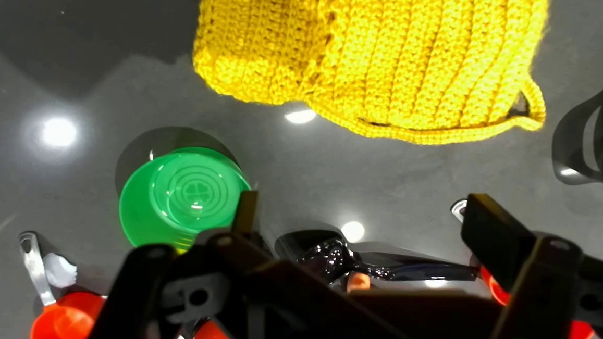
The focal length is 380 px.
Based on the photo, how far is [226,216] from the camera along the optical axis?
15.12 inches

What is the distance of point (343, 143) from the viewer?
36.7 centimetres

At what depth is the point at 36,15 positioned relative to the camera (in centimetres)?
30.2

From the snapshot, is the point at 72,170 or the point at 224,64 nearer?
the point at 224,64

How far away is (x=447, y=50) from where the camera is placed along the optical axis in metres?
0.315

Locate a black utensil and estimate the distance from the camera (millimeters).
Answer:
(411, 271), 419 millimeters

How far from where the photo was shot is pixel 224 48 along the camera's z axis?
0.298 metres

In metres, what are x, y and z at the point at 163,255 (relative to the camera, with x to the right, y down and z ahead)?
(-0.038, 0.024, 0.105)

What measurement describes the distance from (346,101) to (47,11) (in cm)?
25.2

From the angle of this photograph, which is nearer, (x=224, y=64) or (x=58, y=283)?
(x=224, y=64)

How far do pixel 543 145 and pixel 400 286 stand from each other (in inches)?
8.32

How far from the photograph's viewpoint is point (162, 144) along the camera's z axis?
0.353 m

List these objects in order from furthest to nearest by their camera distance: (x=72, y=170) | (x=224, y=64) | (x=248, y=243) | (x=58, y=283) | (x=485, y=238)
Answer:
1. (x=58, y=283)
2. (x=72, y=170)
3. (x=224, y=64)
4. (x=485, y=238)
5. (x=248, y=243)

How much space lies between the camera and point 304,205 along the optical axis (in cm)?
39.1

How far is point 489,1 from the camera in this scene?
11.80 inches

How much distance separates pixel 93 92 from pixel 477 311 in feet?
1.119

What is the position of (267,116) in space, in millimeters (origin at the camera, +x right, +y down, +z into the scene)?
(-32, -49, 350)

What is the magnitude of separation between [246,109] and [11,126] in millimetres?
209
